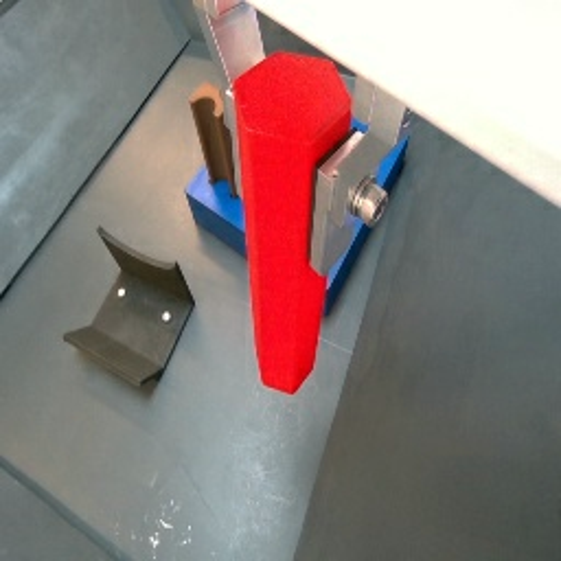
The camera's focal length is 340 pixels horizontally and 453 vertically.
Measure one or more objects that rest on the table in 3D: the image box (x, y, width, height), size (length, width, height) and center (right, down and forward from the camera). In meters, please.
- black plastic bracket: [64, 228, 131, 158], [0.121, 0.108, 0.058], [-0.190, 0.033, 0.422] m

